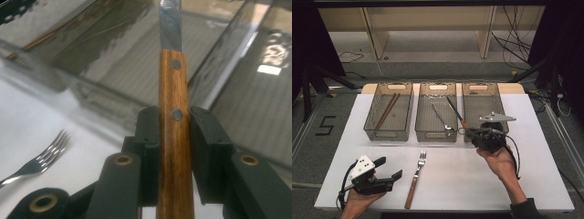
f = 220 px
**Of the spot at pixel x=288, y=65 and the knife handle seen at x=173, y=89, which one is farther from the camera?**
the spot at pixel x=288, y=65

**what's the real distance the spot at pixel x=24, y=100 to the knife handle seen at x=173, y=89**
about 29.8cm

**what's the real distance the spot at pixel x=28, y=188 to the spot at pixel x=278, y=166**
about 26.1cm

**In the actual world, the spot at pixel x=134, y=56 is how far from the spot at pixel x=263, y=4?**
about 20.3cm

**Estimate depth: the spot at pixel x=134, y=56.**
about 34.4cm

